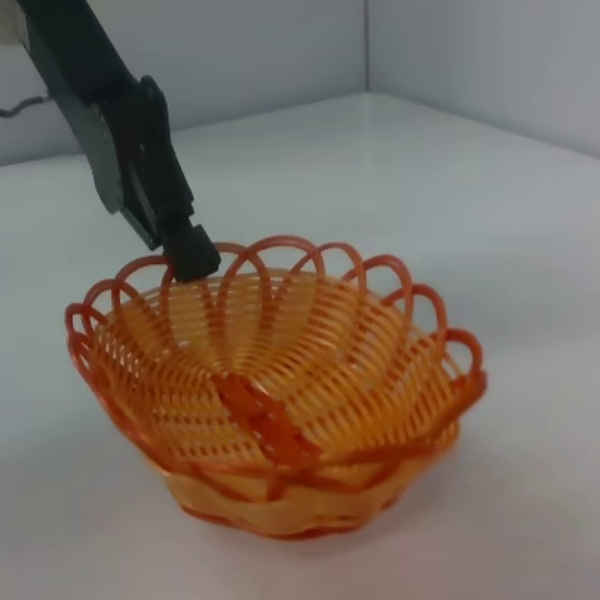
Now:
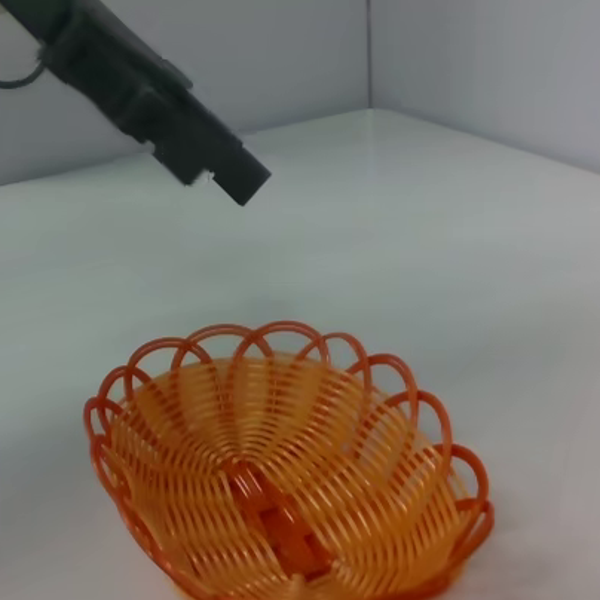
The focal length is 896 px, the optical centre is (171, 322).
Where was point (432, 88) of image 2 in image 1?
[430, 71]
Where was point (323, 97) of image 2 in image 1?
[320, 81]
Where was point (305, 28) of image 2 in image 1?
[302, 11]
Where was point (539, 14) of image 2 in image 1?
out of view
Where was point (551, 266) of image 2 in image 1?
[550, 248]
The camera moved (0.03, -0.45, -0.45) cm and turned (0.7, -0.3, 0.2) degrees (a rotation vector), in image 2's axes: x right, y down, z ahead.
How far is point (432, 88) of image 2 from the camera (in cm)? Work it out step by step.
In image 1: (430, 71)
Lens distortion: small
With the camera's turn undone = (430, 71) rotated by (-0.7, 0.3, -0.2) degrees = (433, 81)
Shift in y = 81 - 88 = -7 px, too small to triangulate
Depth by eye ≈ 80.2 cm
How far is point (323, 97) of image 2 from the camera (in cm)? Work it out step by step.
In image 1: (320, 81)
Lens distortion: small
With the camera's turn undone = (320, 81) rotated by (-0.7, 0.3, -0.2) degrees = (324, 92)
Shift in y = 92 - 97 = -5 px, too small to triangulate
Depth by eye ≈ 88.7 cm
